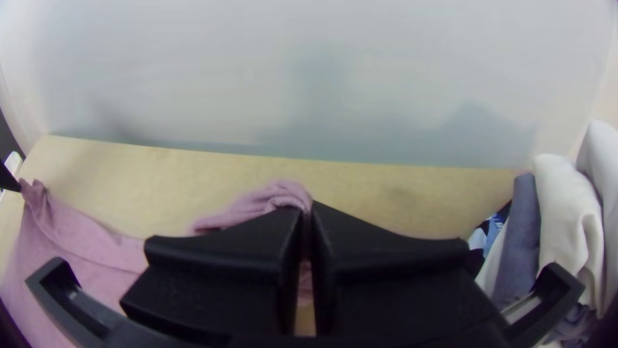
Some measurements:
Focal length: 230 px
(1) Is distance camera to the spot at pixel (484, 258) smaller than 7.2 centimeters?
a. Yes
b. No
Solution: b. No
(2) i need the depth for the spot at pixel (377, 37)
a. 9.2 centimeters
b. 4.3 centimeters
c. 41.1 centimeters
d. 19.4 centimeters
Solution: d. 19.4 centimeters
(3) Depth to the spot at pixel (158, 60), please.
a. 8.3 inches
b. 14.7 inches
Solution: a. 8.3 inches
